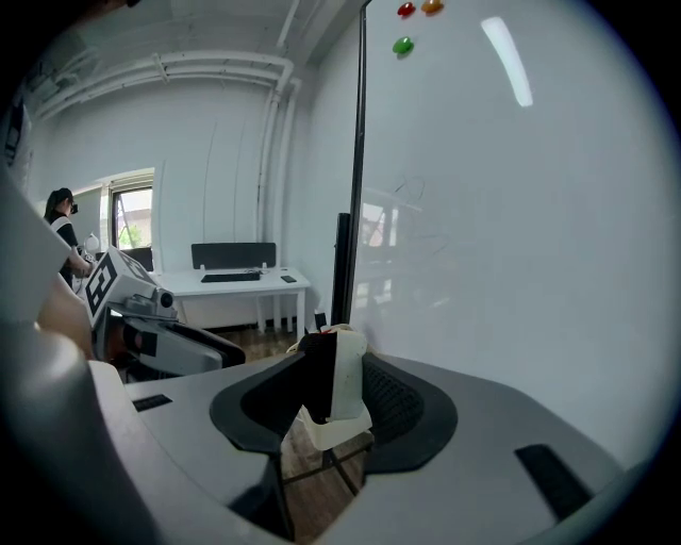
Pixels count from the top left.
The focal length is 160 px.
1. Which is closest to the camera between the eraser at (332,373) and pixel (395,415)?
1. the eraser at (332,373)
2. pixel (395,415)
2. pixel (395,415)
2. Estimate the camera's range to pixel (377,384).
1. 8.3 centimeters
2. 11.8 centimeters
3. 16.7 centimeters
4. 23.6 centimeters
1. 8.3 centimeters
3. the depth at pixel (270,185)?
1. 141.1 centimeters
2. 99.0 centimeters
1. 141.1 centimeters
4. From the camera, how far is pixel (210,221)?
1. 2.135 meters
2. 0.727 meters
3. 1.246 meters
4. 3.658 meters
3. 1.246 meters
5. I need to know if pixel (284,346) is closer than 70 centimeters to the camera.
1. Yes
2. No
2. No
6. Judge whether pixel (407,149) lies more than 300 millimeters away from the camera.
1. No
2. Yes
1. No
